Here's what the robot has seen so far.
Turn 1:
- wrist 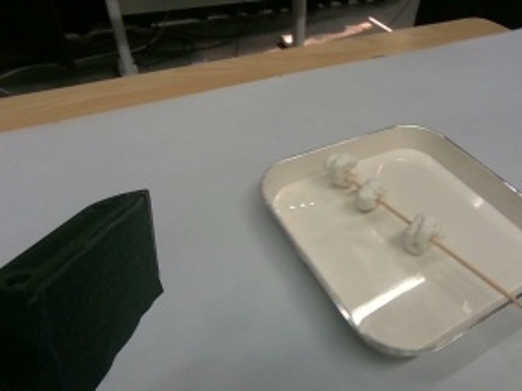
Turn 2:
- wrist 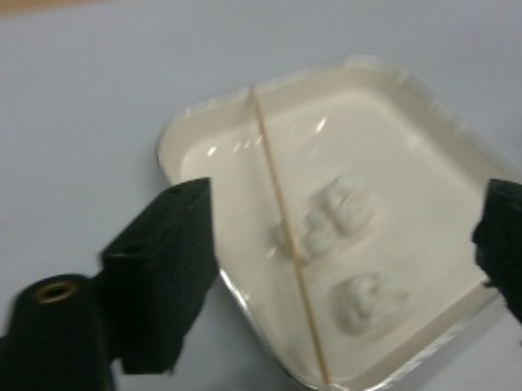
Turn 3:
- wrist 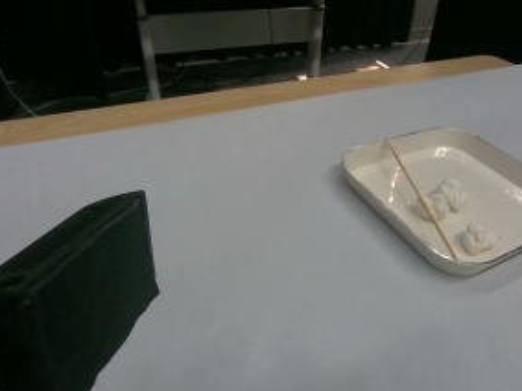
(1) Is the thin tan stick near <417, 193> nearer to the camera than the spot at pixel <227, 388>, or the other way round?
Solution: spot at pixel <227, 388>
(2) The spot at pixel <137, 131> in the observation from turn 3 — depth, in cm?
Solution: 39.5
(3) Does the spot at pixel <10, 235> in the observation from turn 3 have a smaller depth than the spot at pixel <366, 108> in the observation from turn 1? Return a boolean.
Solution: true
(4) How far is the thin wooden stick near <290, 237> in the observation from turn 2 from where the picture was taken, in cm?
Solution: 18.3
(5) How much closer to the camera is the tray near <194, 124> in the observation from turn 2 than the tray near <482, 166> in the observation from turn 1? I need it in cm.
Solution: 5.5
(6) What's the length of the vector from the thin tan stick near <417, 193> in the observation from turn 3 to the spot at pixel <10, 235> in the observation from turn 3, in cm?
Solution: 29.2
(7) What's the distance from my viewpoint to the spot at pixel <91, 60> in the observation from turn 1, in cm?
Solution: 172.1
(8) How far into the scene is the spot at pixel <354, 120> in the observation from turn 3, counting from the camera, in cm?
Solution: 41.7
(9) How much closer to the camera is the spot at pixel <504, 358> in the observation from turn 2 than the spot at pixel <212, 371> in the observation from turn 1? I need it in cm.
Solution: 2.8
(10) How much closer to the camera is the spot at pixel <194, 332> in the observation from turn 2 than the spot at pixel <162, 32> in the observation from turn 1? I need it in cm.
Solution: 179.0
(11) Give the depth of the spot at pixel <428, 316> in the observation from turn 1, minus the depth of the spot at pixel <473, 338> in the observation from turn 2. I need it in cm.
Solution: 3.6
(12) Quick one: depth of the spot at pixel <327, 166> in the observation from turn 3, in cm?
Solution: 34.9
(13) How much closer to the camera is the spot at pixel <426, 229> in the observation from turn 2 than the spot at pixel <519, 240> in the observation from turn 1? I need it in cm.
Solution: 4.3
